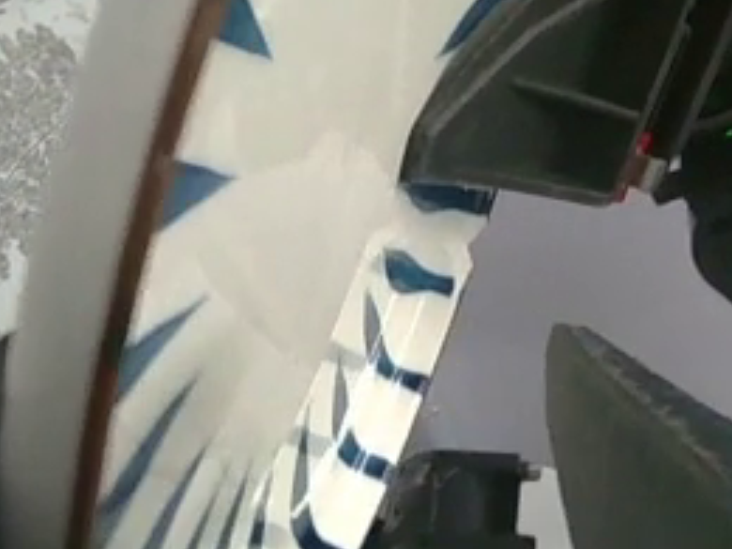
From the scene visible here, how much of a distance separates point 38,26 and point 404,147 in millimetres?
387

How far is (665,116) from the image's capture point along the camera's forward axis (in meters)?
0.280

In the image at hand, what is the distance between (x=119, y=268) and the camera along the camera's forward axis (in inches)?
3.33

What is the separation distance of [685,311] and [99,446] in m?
0.749

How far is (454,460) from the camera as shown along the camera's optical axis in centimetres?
57.9

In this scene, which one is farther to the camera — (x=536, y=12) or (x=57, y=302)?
(x=536, y=12)

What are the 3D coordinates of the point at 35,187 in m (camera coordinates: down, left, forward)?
(-0.042, 0.158, 0.521)

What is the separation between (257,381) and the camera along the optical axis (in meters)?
0.174

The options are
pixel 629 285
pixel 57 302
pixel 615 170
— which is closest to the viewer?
pixel 57 302

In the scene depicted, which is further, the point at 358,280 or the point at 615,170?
the point at 615,170

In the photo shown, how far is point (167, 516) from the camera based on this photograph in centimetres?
15.0

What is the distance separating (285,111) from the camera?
14.5 cm

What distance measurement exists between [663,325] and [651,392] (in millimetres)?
716

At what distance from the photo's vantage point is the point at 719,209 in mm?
369

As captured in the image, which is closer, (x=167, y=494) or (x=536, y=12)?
(x=167, y=494)

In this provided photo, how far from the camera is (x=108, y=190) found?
0.084 m

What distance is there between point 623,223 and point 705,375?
136 mm

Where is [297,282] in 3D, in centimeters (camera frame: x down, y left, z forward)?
(0.1, 1.1, 18.0)

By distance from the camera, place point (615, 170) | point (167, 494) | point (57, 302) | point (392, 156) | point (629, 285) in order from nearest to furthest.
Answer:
1. point (57, 302)
2. point (167, 494)
3. point (392, 156)
4. point (615, 170)
5. point (629, 285)

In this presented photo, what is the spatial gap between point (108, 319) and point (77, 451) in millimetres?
12

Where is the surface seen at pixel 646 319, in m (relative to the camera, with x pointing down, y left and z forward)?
(0.032, -0.201, 0.808)

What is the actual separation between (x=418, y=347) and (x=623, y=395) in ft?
0.488

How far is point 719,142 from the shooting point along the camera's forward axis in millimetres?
368
